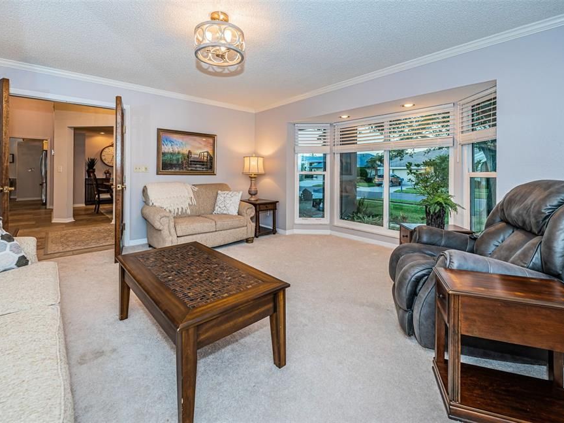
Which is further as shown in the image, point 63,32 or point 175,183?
point 175,183

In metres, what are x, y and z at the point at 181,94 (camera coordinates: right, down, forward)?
(-1.66, -1.91, 4.56)

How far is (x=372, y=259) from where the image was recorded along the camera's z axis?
146 inches

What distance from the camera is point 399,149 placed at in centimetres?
432

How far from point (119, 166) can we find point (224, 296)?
2627 mm

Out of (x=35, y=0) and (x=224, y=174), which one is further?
(x=224, y=174)

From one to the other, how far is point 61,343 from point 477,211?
402 centimetres

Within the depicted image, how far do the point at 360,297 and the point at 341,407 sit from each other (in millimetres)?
1290

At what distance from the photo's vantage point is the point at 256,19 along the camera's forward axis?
2408 millimetres

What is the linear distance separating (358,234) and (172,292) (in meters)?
3.86

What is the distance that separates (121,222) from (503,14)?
4347 millimetres

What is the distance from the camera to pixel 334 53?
3.12 meters

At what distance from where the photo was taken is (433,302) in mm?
1679

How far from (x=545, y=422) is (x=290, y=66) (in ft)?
11.8

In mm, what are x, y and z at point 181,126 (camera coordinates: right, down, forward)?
(-1691, -1410, 4654)

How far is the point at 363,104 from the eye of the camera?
3.89m

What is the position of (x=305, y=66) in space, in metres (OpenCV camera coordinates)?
(0.28, -1.76, 3.47)

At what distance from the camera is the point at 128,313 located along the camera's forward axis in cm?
216

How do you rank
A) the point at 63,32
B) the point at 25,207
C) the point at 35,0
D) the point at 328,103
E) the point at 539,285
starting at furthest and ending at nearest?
1. the point at 25,207
2. the point at 328,103
3. the point at 63,32
4. the point at 35,0
5. the point at 539,285

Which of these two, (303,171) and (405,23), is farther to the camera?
(303,171)

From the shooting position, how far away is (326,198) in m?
5.26

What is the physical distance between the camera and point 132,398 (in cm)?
134

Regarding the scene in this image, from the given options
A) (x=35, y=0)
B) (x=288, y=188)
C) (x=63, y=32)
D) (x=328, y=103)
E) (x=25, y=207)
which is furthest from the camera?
(x=25, y=207)
